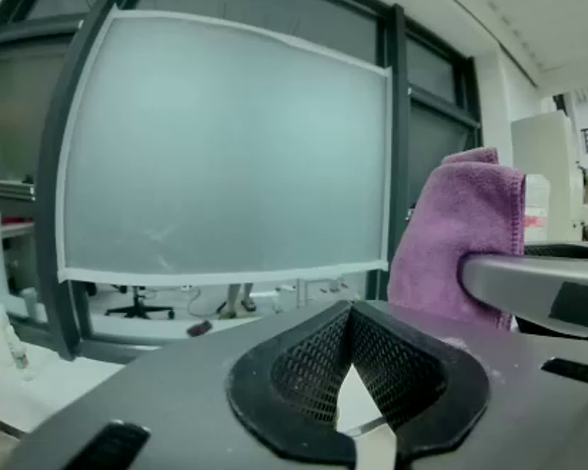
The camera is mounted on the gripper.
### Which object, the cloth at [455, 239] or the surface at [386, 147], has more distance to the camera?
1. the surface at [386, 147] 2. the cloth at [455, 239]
1. the surface at [386, 147]

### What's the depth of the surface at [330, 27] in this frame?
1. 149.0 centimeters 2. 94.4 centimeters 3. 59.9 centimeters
2. 94.4 centimeters

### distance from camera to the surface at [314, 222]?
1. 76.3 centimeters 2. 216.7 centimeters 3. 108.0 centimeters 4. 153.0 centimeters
3. 108.0 centimeters

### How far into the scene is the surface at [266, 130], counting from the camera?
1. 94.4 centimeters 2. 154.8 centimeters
1. 94.4 centimeters

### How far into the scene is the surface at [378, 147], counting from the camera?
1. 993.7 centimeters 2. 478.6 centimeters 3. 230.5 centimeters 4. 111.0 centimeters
4. 111.0 centimeters

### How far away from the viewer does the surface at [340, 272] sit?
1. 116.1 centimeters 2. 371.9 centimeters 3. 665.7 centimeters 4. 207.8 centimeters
1. 116.1 centimeters

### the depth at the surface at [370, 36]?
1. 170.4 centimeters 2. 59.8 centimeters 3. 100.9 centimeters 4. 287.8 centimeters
3. 100.9 centimeters

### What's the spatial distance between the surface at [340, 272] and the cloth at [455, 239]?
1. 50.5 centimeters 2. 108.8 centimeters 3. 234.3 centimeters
2. 108.8 centimeters

